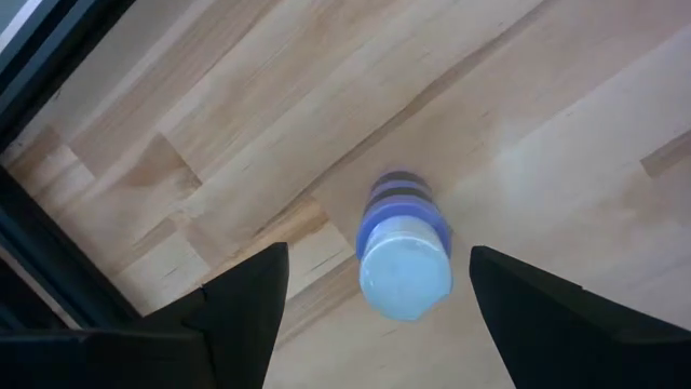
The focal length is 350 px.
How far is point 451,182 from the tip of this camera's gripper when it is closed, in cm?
9.6

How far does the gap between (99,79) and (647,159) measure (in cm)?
29.9

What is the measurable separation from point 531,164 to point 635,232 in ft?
0.22

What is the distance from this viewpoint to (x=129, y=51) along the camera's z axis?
0.635 ft

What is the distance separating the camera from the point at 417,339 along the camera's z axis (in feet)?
0.71

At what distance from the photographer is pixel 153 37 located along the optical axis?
0.19 metres

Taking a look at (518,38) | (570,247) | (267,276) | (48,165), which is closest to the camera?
(267,276)

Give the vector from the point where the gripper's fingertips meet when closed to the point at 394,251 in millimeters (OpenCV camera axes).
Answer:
(3, -4, -11)

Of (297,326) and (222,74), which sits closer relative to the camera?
(222,74)

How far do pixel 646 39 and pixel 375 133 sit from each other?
134mm

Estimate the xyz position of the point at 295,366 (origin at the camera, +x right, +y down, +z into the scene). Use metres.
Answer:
(-0.036, 0.113, 0.232)

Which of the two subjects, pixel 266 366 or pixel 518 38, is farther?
pixel 518 38

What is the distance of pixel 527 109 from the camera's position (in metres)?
0.18

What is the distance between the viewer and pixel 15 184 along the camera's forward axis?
0.725ft

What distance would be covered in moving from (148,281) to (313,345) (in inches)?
4.61

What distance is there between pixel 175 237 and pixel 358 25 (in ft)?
0.54

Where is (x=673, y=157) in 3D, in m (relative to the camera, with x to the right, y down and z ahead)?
(0.162, -0.020, 0.173)

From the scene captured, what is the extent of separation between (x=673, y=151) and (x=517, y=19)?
0.10 metres

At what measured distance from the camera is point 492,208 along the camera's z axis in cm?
19.0

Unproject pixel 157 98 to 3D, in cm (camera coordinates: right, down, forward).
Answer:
(-10.9, -5.6, 19.8)

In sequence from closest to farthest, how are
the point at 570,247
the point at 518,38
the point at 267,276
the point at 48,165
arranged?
the point at 267,276 < the point at 518,38 < the point at 570,247 < the point at 48,165

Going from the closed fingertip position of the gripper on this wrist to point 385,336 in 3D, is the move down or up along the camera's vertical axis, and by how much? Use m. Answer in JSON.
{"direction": "down", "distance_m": 0.068}

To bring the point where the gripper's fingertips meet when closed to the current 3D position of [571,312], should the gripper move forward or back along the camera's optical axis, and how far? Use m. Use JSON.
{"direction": "back", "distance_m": 0.044}

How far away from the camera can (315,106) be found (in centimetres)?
18.8

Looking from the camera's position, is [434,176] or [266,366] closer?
[266,366]

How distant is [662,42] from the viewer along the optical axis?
161mm

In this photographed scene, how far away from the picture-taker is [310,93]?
0.19 metres
